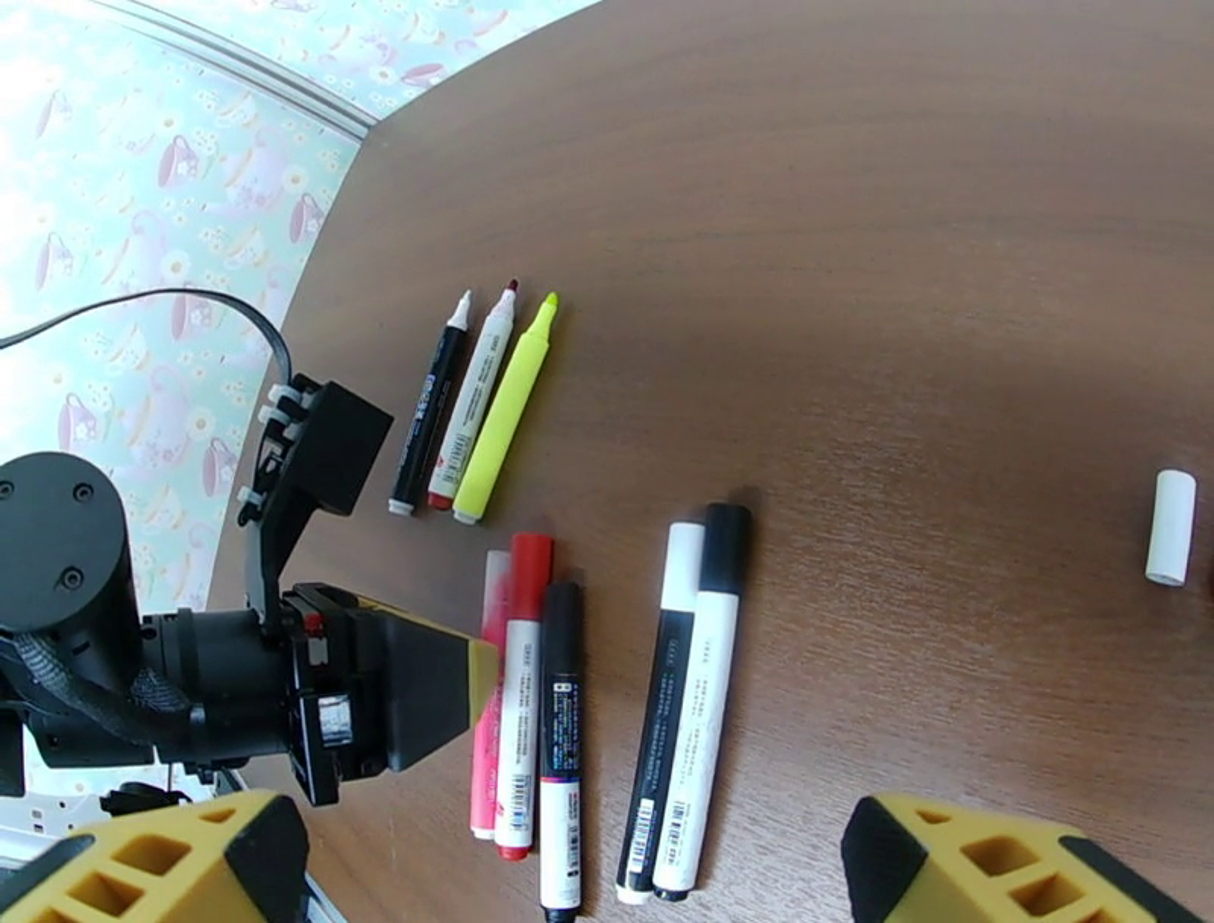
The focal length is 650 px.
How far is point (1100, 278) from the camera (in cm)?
15.2
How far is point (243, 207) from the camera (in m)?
0.60
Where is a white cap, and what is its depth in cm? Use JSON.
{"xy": [685, 545], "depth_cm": 22.7}
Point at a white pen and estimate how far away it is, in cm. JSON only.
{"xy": [495, 334], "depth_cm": 33.0}
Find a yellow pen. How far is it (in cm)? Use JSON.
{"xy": [490, 450], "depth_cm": 31.2}
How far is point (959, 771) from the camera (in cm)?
15.8
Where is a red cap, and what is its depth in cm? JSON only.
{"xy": [528, 550], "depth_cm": 27.7}
